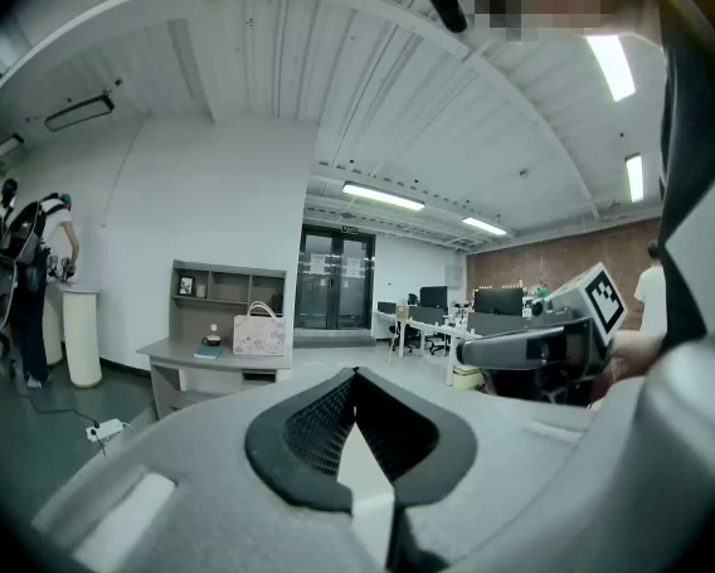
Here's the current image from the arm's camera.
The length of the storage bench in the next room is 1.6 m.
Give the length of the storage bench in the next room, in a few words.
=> 1.6 m
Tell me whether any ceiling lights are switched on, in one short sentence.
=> Yes, some of the ceiling lights are on.
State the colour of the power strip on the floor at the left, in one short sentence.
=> The power strip is white.
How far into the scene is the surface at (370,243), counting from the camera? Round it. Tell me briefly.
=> Roughly 15 feet from the viewpoint.
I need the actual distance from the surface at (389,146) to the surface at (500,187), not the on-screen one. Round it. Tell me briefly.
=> 6 feet
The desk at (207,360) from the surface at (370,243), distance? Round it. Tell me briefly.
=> Best guess: 13 feet.
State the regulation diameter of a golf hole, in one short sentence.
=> A regulation golf hole is 4.25 inches (about 108 mm) in diameter.
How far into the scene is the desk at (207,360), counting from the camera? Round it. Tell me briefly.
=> 3 feet or so.
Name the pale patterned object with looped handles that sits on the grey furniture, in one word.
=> Bag
